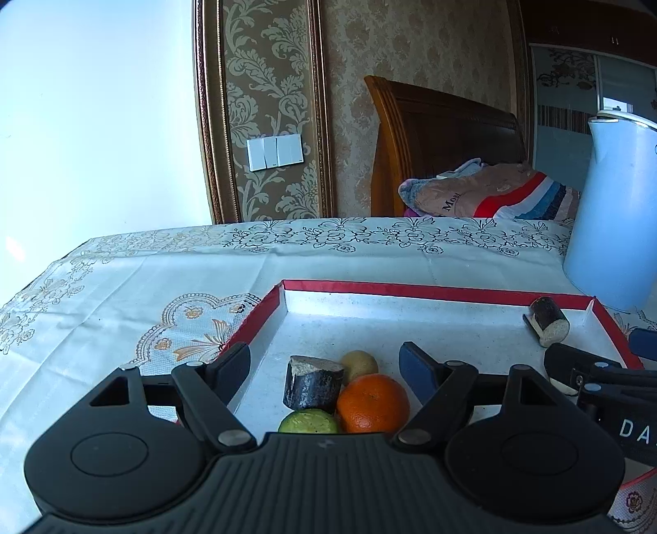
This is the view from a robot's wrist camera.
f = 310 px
Query: At what distance from the camera does the spot at pixel (306, 265) appear?
Result: About 15.0 inches.
Query: Does the spot at pixel (555, 167) or the spot at pixel (380, 229) sit farther from the camera?
Result: The spot at pixel (555, 167).
Query: Is the spot at pixel (355, 88) more distant from the camera than 20 inches?
Result: Yep.
Query: camera to the spot at pixel (173, 282) distance pls
Result: About 14.1 inches.
Query: What is the depth value of the spot at pixel (253, 349)?
Result: About 9.0 inches.
Query: What's the camera depth reading for the spot at pixel (346, 11)?
Result: About 32.3 inches.
